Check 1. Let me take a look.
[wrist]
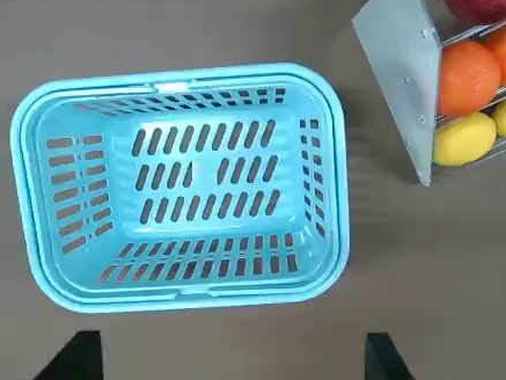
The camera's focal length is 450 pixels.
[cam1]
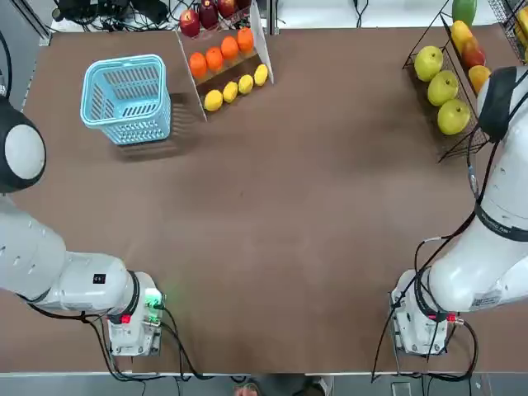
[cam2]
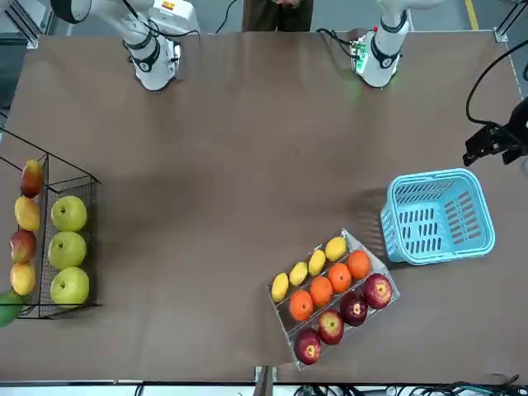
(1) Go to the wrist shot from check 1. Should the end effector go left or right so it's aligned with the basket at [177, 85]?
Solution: left
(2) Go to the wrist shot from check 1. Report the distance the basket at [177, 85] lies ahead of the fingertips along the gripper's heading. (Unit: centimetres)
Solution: 28.8
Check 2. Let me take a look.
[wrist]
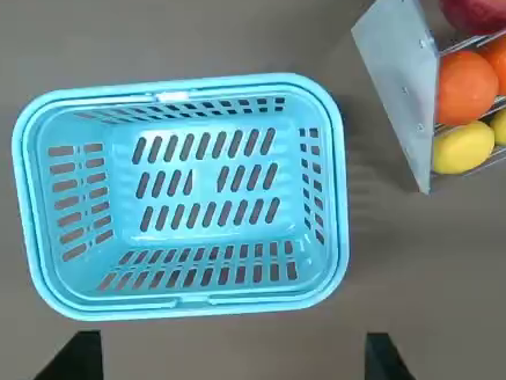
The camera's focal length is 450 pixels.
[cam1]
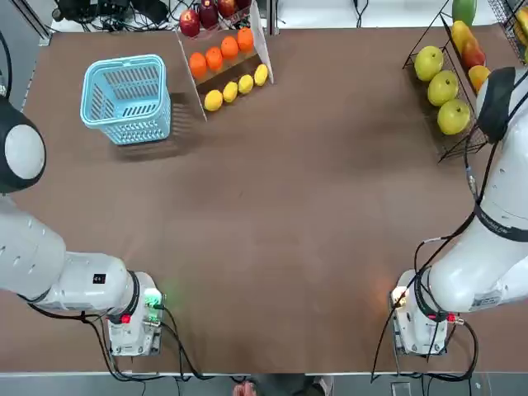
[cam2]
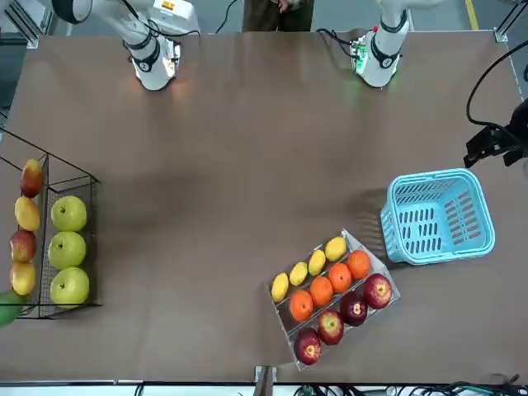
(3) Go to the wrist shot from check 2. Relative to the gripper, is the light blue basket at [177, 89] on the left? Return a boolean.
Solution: True
